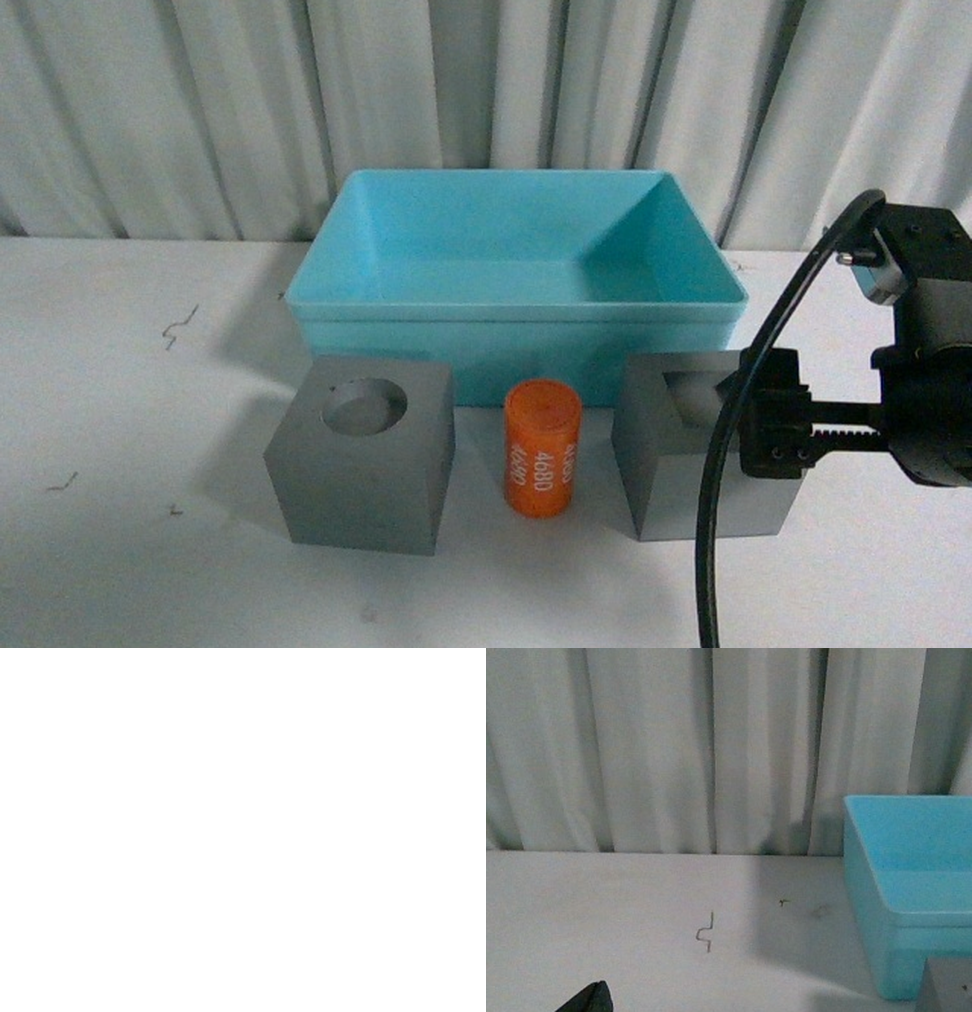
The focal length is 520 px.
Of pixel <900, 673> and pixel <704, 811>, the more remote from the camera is pixel <704, 811>.
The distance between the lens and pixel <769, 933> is 53.0 centimeters.
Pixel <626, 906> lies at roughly 57.9 centimeters from the camera.
